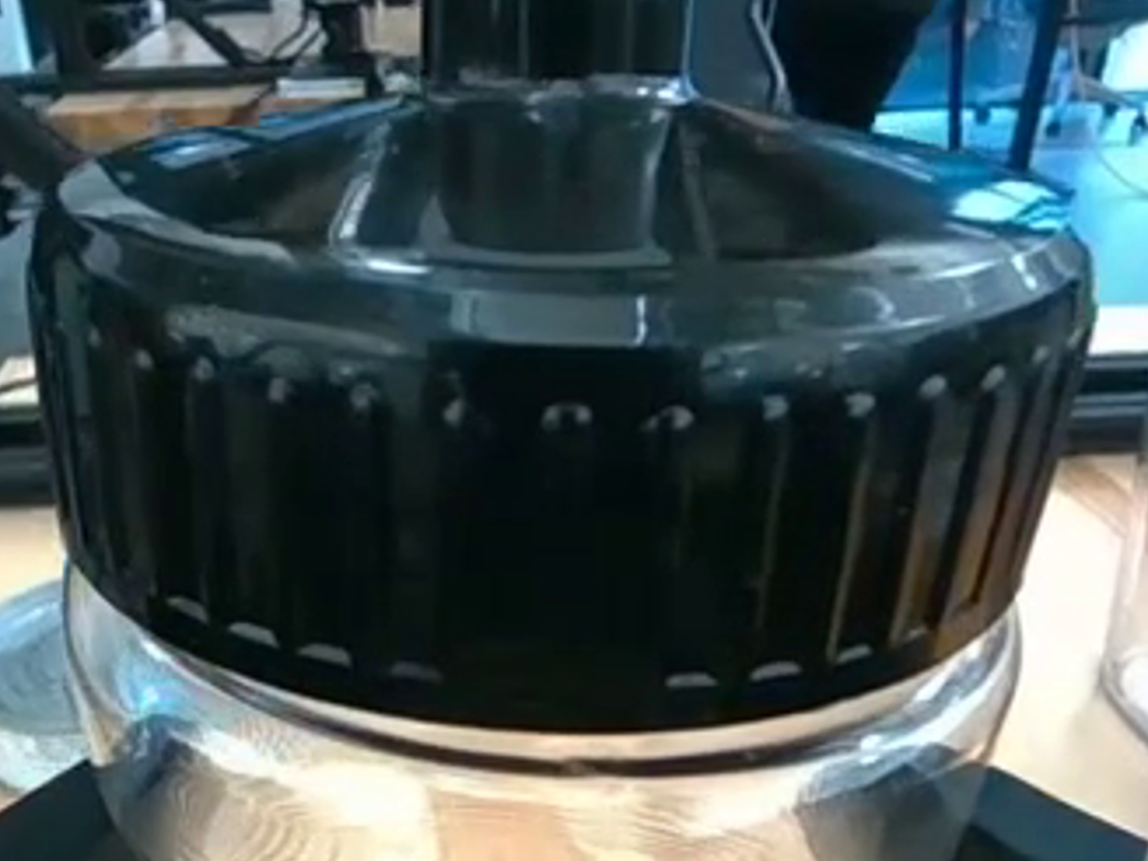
depth of the black ribbed lid ... 4.8 cm
object length the black ribbed lid ... 5.4 cm
